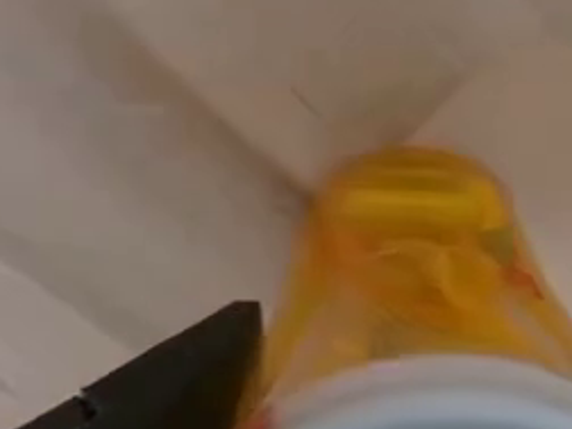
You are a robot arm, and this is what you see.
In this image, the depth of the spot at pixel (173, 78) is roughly 11.2 cm.
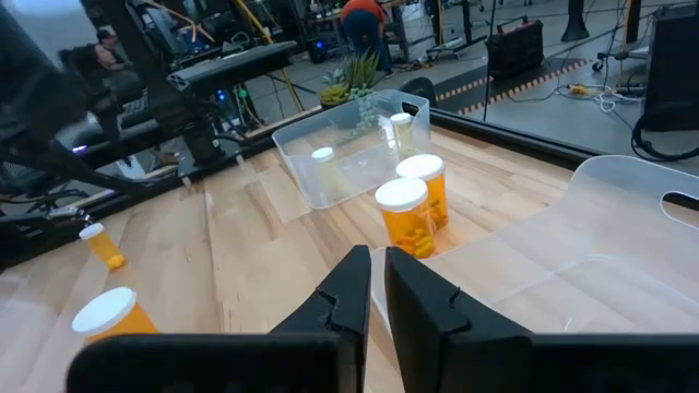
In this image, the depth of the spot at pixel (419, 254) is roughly 31.9 cm.
